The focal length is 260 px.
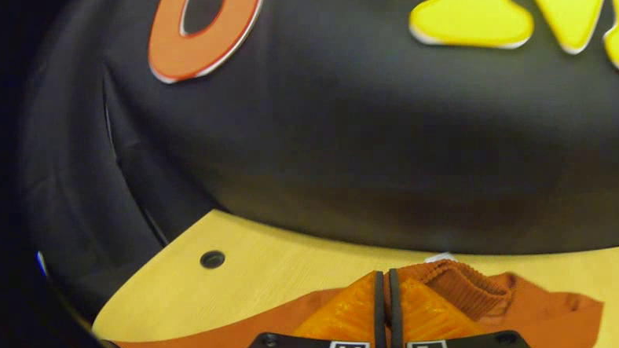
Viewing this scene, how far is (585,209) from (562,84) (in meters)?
0.219

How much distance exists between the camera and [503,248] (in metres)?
0.297

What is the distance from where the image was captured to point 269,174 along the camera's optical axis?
373 mm

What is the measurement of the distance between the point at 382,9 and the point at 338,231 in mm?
373

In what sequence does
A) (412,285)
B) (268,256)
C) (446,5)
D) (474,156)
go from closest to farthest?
(412,285) → (446,5) → (474,156) → (268,256)

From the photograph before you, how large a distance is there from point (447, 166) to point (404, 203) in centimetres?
8.5

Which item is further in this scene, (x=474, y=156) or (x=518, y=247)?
(x=518, y=247)

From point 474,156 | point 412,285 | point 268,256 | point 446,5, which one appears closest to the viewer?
point 412,285

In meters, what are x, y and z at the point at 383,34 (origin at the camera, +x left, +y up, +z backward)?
(-0.064, 0.160, -0.209)

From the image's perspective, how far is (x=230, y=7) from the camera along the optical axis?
0.255m

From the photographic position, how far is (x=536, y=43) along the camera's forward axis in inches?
5.22

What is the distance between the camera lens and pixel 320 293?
1.101 ft

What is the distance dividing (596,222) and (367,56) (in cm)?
43.9

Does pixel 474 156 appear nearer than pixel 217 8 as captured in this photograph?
Yes

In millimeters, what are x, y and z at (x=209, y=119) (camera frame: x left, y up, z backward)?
(155, 86, -348)

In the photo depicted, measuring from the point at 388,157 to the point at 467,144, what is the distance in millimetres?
91

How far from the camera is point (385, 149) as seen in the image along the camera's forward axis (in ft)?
0.881

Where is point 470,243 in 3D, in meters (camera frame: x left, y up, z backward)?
(-0.239, -0.130, -0.317)

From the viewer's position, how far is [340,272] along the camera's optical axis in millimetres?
382

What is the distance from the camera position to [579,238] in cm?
21.3

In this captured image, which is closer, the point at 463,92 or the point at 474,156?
the point at 463,92

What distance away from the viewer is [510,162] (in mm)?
209

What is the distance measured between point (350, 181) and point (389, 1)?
0.247 m
